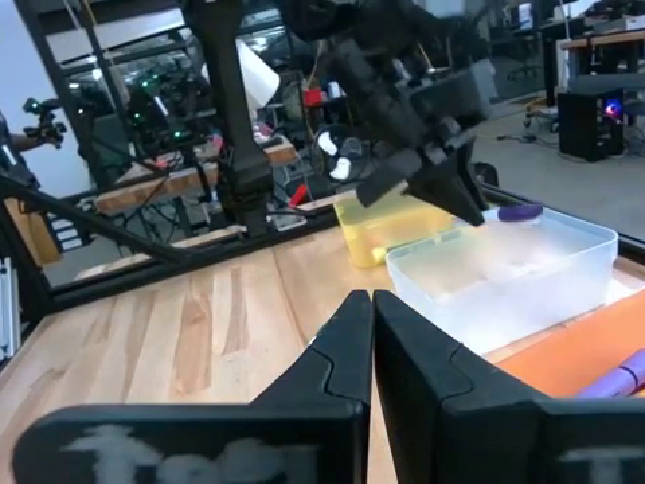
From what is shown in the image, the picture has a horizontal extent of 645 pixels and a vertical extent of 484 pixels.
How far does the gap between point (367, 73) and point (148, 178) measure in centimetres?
156.1

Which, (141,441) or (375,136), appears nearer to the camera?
(141,441)

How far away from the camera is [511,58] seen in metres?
4.782

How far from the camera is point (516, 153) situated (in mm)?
3710

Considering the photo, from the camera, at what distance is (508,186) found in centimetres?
304.7

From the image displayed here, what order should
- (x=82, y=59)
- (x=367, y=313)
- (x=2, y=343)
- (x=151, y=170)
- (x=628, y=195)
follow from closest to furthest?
(x=367, y=313)
(x=2, y=343)
(x=151, y=170)
(x=628, y=195)
(x=82, y=59)

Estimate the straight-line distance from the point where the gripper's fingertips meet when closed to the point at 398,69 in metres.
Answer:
0.309

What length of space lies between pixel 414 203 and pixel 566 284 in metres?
0.317

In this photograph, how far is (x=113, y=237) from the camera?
2.278 feet

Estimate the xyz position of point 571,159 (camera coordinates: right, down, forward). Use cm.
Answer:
(191.5, -63.5, 326.6)

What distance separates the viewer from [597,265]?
1.208 feet

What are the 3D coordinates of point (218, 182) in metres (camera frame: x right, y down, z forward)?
(-0.169, -0.098, 0.719)

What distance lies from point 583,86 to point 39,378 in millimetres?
3685

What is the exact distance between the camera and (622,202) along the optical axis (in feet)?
7.886

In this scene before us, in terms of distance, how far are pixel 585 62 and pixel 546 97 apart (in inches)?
48.79

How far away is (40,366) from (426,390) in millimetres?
625

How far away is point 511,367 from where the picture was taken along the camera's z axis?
0.265 m

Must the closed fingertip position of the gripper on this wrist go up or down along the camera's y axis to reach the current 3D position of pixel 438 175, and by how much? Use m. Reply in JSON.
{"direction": "up", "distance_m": 0.077}

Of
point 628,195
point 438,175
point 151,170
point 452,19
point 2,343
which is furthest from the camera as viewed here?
point 628,195

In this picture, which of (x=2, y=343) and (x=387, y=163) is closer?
(x=387, y=163)

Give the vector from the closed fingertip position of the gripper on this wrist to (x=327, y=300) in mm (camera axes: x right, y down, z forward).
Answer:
(-8, 53, 423)

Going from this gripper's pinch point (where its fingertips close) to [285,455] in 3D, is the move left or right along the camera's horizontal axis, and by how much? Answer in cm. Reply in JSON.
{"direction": "left", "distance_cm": 1.7}

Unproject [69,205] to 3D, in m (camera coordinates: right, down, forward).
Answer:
(-0.385, -0.056, 0.674)

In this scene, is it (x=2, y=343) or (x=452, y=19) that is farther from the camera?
(x=2, y=343)

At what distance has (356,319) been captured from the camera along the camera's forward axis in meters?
0.087

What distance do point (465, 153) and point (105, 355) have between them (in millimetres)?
477

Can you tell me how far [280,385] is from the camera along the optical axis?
0.063 meters
